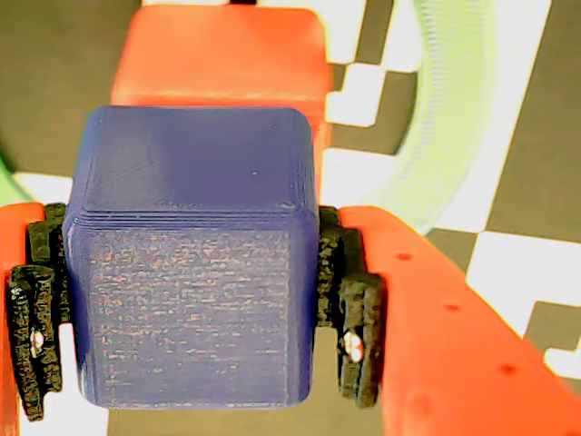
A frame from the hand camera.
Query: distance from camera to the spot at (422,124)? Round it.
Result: 8 cm.
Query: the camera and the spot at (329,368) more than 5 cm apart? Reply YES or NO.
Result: YES.
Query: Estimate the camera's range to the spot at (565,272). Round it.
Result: 9 cm.
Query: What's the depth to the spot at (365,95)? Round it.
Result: 8 cm.
